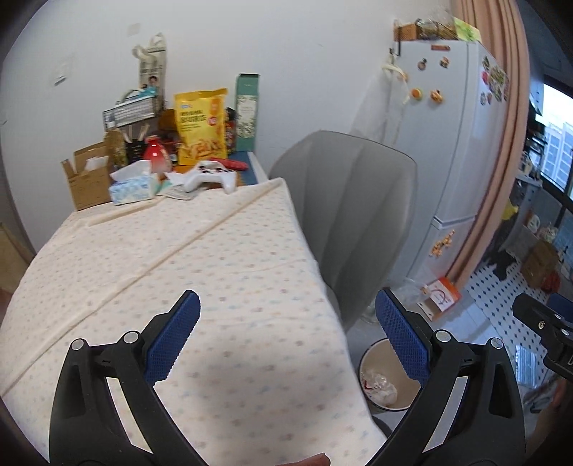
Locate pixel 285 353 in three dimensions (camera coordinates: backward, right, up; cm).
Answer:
(-23.5, -0.1, -14.9)

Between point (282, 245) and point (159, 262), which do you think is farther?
point (282, 245)

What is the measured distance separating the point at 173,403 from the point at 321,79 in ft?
3.941

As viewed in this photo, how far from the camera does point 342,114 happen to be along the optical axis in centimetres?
100.7

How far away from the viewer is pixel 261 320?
10.73 inches

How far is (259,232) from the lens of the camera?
0.437 meters

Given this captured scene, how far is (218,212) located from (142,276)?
208mm

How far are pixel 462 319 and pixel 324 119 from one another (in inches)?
58.91

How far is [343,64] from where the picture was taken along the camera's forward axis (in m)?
0.848

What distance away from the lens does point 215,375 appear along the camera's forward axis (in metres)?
0.202

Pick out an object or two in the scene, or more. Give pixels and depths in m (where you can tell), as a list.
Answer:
- dotted tablecloth (179, 269): 0.335 m
- cardboard box (86, 183)
- white game controller (211, 177): 0.565 m
- bin (385, 376): 0.634 m
- yellow snack bag (201, 125): 0.694 m
- tissue box (133, 186): 0.478 m

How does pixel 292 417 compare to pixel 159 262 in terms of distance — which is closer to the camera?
pixel 292 417

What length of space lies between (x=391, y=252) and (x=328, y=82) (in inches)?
34.92

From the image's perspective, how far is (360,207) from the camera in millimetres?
586

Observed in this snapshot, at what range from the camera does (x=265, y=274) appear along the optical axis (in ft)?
1.125

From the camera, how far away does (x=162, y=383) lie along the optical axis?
0.586 feet

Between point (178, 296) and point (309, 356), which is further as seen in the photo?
point (178, 296)

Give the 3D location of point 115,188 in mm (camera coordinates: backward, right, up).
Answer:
(-464, -468, 112)
